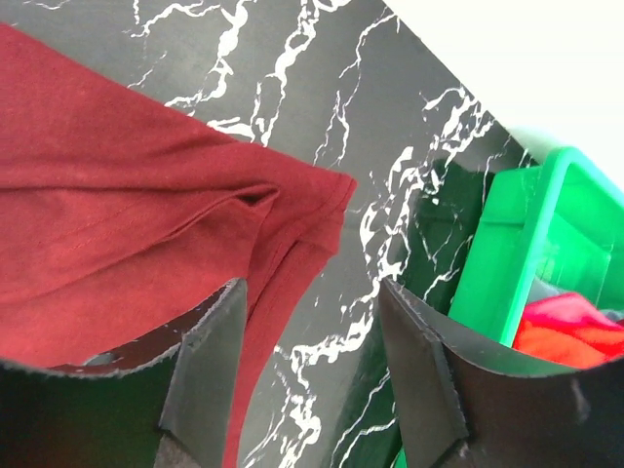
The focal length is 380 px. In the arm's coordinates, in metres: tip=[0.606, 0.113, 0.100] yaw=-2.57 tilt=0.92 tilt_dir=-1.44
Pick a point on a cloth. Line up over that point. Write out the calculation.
Cloth: at (135, 207)
Going straight down, the gripper lands at: (244, 263)
Offset right in the picture ≈ -0.056 m
Offset up in the picture ≈ 0.033 m
Picture right, in the arm's axes = (cos(yaw), sin(yaw)) = (cos(-2.57), sin(-2.57)) = (-0.841, -0.541)
Picture up, in the arm's axes = (-sin(yaw), cos(yaw)) = (0.541, -0.841)
Move = offset right × picture right + offset up × picture up = -0.056 × (-0.841, -0.541) + 0.033 × (0.541, -0.841) = (0.065, 0.003) m
Goal = tip + move = (0.606, 0.113) + (0.065, 0.003) = (0.671, 0.116) m
Length of the move = √(0.065² + 0.003²) = 0.065 m
Lined up already (within 0.02 m)? 0.065 ≥ 0.02, so no
